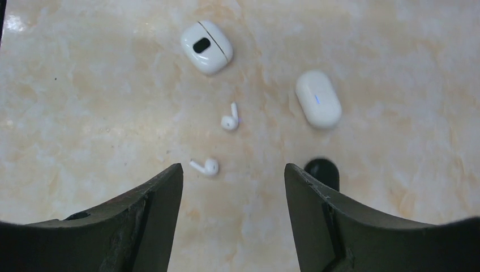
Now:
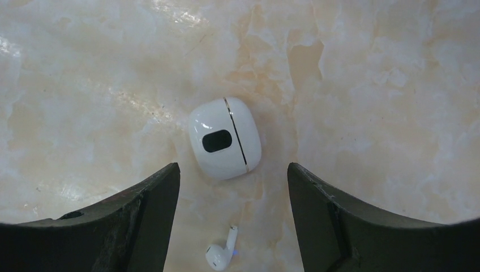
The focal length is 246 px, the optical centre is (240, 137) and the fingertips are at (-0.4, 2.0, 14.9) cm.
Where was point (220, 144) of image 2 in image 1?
[204, 46]
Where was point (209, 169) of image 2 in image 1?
[202, 67]
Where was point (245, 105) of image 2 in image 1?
[212, 23]
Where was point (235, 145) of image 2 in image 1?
[213, 44]
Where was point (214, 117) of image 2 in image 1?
[196, 33]
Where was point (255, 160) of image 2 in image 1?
[229, 51]
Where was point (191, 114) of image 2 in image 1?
[181, 40]
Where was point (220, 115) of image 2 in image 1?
[199, 31]
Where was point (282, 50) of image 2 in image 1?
out of view
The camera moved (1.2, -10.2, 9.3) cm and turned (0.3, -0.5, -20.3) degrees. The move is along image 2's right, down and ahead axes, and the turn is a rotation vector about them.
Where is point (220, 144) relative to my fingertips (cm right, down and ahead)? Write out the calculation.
Same point in image 1: (204, 46)
Lens distortion: small
Without the rotation = (204, 46) rotated by (-0.3, 0.5, 20.3) degrees = (240, 41)
Disparity in y = 41 - 144 = -103 px
Pixels from centre = 41 - 137 = -96 px
Depth = (focal length · move down - pixels from centre · move ahead) / disparity = (246 · (-10.2) - (-96) · 9.3) / (-103) = (-2509.2 - (-892.8)) / (-103) = -1616.4 / (-103) = 15.7 cm
Right of the camera = (x - centre x) · depth / focal length = (220 - 240) · 15.7 / 246 = -1.3 cm
Down from the camera = (y - centre y) · depth / focal length = (144 - 137) · 15.7 / 246 = 0.4 cm
From the fingertips = (right, down, depth) - fingertips = (-1.3, 0.4, 15.7) - (-0.4, 2.0, 14.9) = (-0.9, -1.6, 0.8) cm
Between the fingers? no
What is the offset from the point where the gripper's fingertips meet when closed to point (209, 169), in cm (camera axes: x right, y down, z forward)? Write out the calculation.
Same point in image 1: (202, 67)
Lens distortion: small
Without the rotation = (202, 67) rotated by (-0.3, 0.5, 20.3) degrees = (231, 60)
Disparity in y = 60 - 169 = -109 px
Pixels from centre = 60 - 137 = -77 px
Depth = (focal length · move down - pixels from centre · move ahead) / disparity = (246 · (-10.2) - (-77) · 9.3) / (-109) = (-2509.2 - (-716.1)) / (-109) = -1793.1 / (-109) = 16.5 cm
Right of the camera = (x - centre x) · depth / focal length = (209 - 240) · 16.5 / 246 = -2.1 cm
Down from the camera = (y - centre y) · depth / focal length = (169 - 137) · 16.5 / 246 = 2.1 cm
From the fingertips = (right, down, depth) - fingertips = (-2.1, 2.1, 16.5) - (-0.4, 2.0, 14.9) = (-1.7, 0.1, 1.6) cm
Between the fingers? maybe
